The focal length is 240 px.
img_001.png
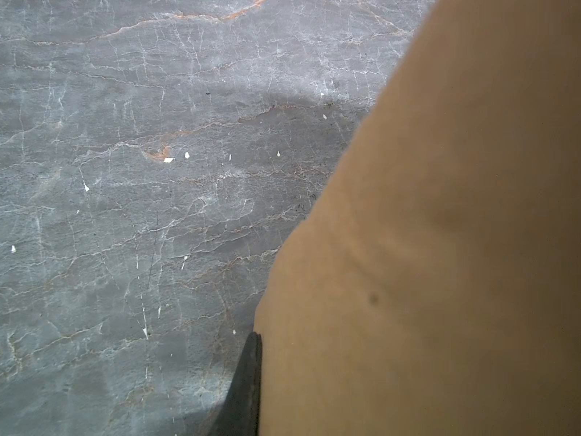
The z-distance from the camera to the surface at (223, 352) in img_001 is six inches.
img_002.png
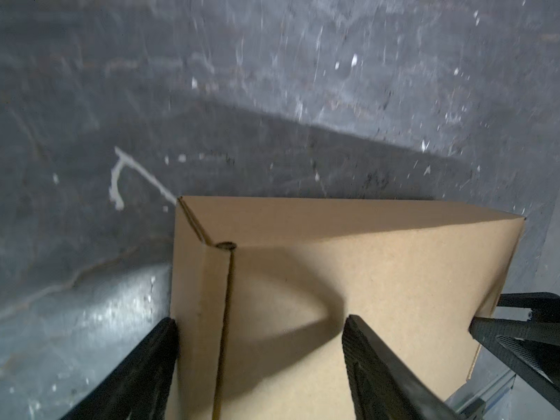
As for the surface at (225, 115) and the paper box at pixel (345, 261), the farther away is the surface at (225, 115).
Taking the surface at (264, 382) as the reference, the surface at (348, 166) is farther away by four inches.
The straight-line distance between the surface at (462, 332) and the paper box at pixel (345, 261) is seven inches.
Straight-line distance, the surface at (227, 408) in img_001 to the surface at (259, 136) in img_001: seven inches.
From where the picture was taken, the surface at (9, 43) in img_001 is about seven inches away.
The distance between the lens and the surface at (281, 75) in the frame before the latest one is nine inches.
